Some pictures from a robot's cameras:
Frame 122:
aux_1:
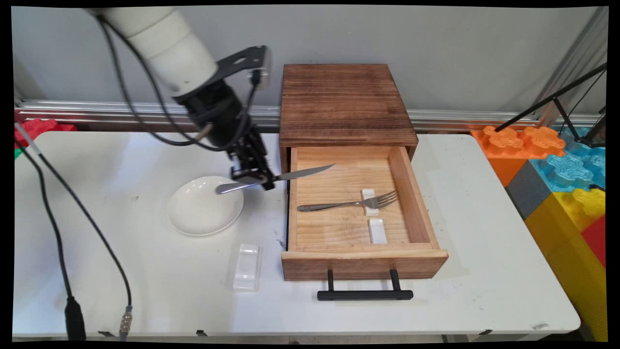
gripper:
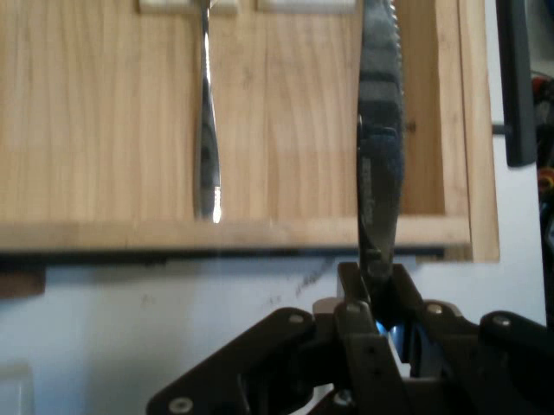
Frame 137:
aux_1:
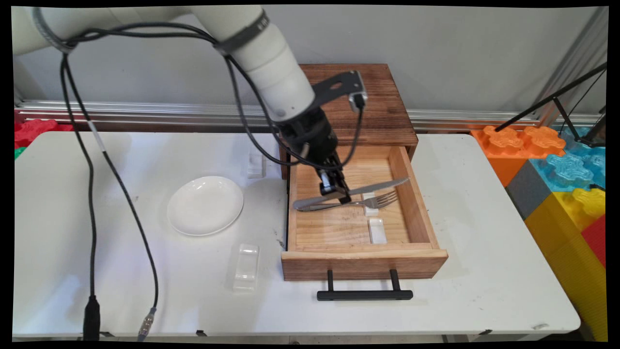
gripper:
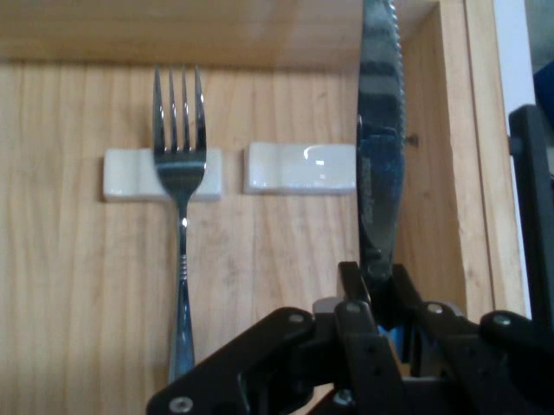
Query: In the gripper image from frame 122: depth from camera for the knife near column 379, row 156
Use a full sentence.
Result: The range from the camera to the knife near column 379, row 156 is 17.0 cm.
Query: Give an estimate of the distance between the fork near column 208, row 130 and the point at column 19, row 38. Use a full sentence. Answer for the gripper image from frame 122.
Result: The estimated distance from the point at column 19, row 38 to the fork near column 208, row 130 is 15.9 cm.
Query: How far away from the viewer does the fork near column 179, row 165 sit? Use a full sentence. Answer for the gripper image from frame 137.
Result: The fork near column 179, row 165 has a depth from the camera of 33.4 cm.
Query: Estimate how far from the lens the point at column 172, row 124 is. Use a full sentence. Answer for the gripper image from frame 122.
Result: Along the camera's viewing axis, the point at column 172, row 124 is 40.1 cm out.
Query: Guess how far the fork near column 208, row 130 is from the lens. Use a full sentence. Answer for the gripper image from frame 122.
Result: From the look of it, the fork near column 208, row 130 is 39.8 cm from the camera.
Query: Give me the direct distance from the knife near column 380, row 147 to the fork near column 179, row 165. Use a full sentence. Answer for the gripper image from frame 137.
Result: The distance separating the knife near column 380, row 147 and the fork near column 179, row 165 is roughly 19.0 cm.
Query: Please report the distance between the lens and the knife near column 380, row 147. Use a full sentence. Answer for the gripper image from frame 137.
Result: The z-distance from the camera to the knife near column 380, row 147 is 17.1 cm.
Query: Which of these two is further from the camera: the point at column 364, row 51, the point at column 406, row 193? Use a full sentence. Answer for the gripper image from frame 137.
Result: Of the point at column 364, row 51 and the point at column 406, row 193, the one with the larger depth is the point at column 406, row 193.
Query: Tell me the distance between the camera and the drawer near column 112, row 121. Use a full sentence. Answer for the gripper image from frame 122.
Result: The estimated depth of the drawer near column 112, row 121 from the camera is 39.8 cm.
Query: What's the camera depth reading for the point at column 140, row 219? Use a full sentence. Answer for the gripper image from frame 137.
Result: The distance between the lens and the point at column 140, row 219 is 34.8 cm.
